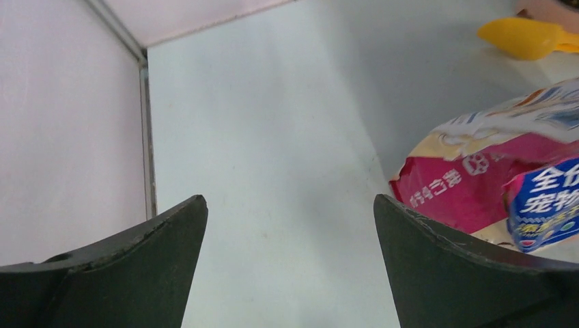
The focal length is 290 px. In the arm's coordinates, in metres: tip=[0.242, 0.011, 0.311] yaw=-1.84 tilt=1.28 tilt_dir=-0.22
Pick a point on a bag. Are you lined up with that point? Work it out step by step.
Bag: at (478, 191)
Where the gripper would land if lowered straight down: (324, 255)
Error right in the picture: about 0.151 m
Error up in the picture: about 0.038 m
Picture right, in the arm's axes = (cos(yaw), sin(yaw)) = (cos(-1.84), sin(-1.84)) = (-0.266, -0.964)
Picture up, in the arm's axes = (-sin(yaw), cos(yaw)) = (0.964, -0.266)
Move = error right * picture right + error up * picture up = 0.151 * (-0.266, -0.964) + 0.038 * (0.964, -0.266) = (-0.004, -0.156) m
Goal = tip + move = (0.242, 0.011) + (-0.004, -0.156) = (0.238, -0.145) m
Distance to move = sqrt((-0.004)^2 + (-0.156)^2) = 0.156 m
Lined up (within 0.02 m)? 0.156 >= 0.02, so no
